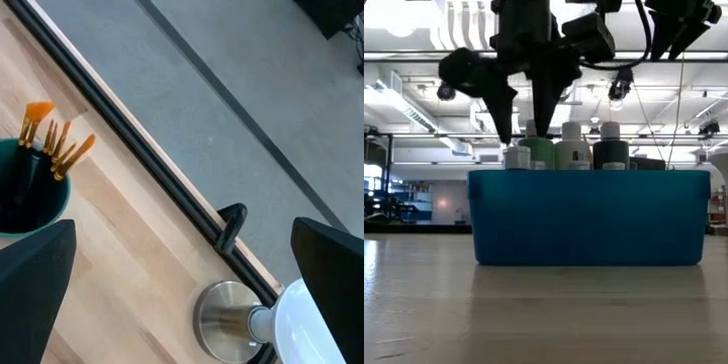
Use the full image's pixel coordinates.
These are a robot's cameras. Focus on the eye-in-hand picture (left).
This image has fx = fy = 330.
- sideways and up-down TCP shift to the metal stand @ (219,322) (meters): 0.06 right; 0.26 down
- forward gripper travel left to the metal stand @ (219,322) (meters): 0.23
